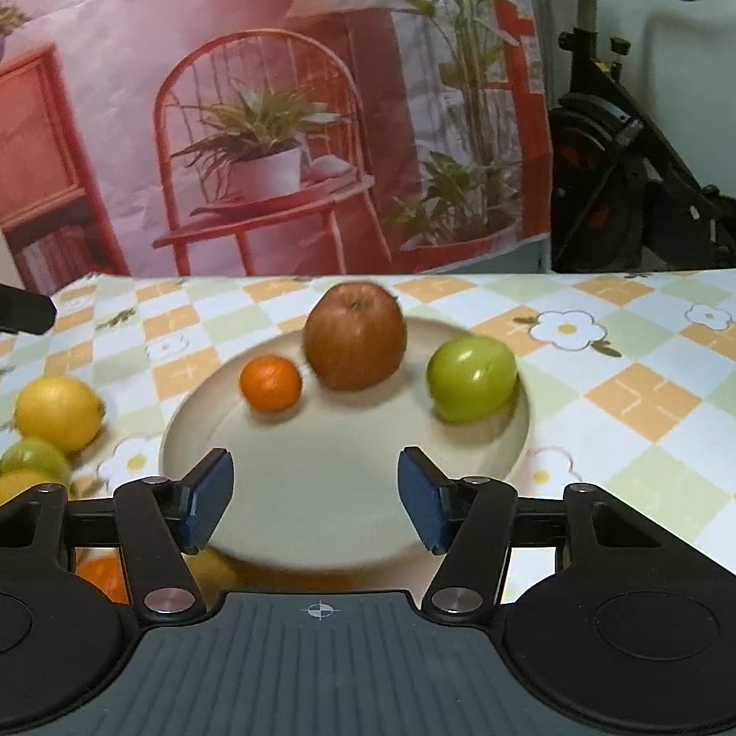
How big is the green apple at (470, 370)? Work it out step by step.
True span ~ 4.4 cm
Edge pixels: (464, 335), (480, 420)
Apparent span = sqrt((480 - 464)**2 + (420 - 335)**2) = 86 px
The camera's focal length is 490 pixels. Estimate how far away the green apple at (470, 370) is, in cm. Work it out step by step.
Distance from the camera = focal length * true span / apparent span = 490 * 4.4 / 86 = 25.1 cm
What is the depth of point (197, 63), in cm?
76.3
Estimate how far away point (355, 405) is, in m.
0.287
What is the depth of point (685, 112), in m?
0.913
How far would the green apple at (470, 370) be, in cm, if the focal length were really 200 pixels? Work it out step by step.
Distance from the camera = focal length * true span / apparent span = 200 * 4.4 / 86 = 10.2 cm
